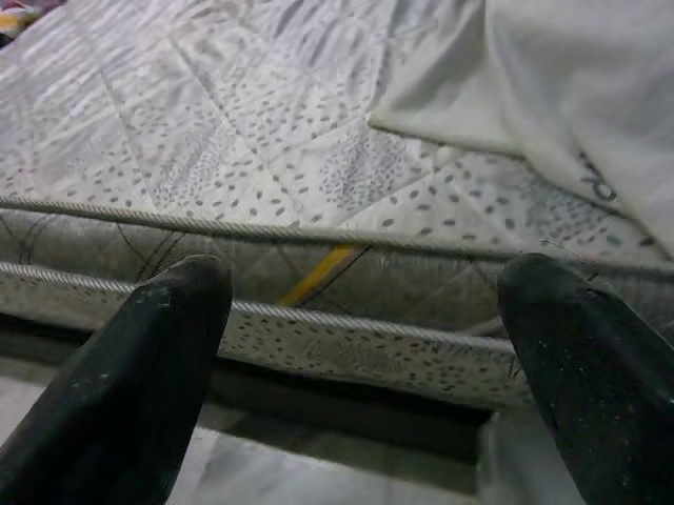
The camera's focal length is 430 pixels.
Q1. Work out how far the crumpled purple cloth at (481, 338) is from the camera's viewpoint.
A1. This image doesn't seem to have a crumpled purple cloth in it.

Q2. Using depth, how far is the spot at (435, 53) from the spot at (403, 256)?
A2. 6.3in

Q3. closer one? the spot at (592, 375) / the spot at (395, 38)
A3. The spot at (592, 375)

